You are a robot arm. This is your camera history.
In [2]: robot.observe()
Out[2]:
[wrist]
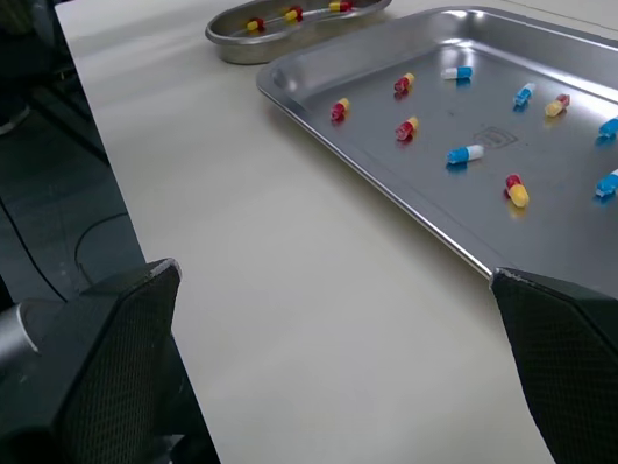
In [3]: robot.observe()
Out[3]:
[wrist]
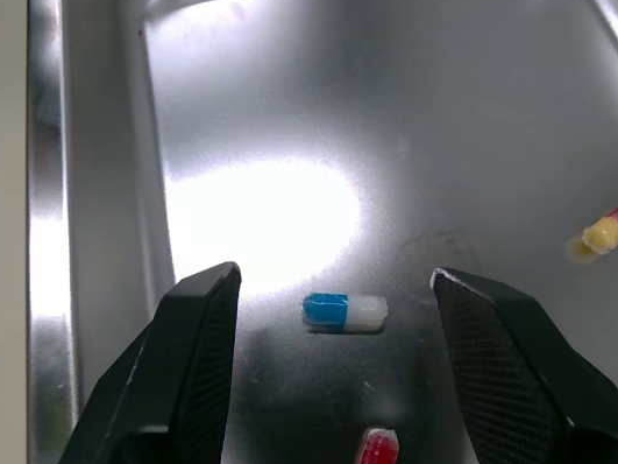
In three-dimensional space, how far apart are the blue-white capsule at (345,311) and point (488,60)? ~103 millimetres.
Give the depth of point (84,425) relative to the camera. ~59 millimetres.
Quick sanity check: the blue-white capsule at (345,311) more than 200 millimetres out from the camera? No.
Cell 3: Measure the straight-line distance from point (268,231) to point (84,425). ~78 millimetres.
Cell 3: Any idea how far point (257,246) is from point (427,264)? ~48 millimetres.
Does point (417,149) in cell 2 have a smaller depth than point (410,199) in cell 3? No.
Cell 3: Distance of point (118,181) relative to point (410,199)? ~85 millimetres.
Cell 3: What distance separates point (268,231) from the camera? ~131 millimetres.
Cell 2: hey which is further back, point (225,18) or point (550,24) Point (225,18).
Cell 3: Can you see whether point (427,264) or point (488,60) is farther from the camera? Point (488,60).
